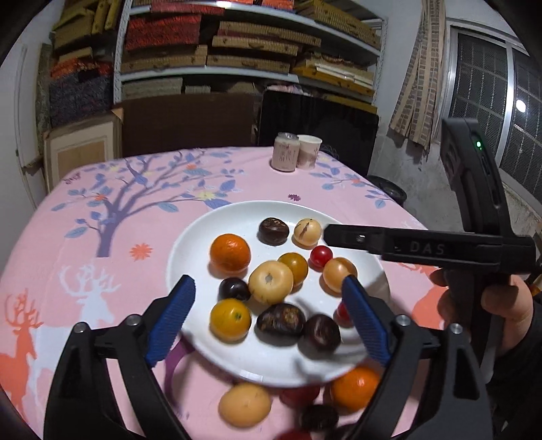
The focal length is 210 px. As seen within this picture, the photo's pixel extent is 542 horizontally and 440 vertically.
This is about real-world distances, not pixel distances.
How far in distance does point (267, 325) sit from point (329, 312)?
81 mm

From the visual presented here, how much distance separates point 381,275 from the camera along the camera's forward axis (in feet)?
0.757

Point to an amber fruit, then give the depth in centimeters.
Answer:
(294, 266), 21.7 centimeters

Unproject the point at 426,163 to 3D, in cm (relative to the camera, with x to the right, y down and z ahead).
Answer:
(116.3, -43.4, 115.3)

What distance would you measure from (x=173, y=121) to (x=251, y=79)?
0.577 meters

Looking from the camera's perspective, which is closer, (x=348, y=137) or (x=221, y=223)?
(x=221, y=223)

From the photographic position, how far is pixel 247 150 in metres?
0.600

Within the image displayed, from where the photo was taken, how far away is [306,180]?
49.8 centimetres

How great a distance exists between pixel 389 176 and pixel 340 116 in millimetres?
659

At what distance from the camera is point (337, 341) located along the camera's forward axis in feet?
0.524

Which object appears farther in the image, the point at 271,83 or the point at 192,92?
the point at 271,83

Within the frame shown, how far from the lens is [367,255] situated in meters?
0.262

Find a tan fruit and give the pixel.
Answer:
(245, 404)

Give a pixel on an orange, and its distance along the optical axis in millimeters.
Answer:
(230, 253), 213 millimeters

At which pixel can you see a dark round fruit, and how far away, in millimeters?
(273, 231), 280 millimeters

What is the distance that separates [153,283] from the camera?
21.2cm

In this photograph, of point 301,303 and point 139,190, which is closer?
point 301,303

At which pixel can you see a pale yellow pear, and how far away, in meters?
(270,282), 0.193 meters

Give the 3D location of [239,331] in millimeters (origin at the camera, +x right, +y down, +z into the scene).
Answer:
(-24, 91, 157)

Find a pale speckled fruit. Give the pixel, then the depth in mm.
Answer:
(307, 232), 279 mm

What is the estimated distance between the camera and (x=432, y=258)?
87 millimetres

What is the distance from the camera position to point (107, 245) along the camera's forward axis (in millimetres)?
236

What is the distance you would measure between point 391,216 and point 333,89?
1.310 metres
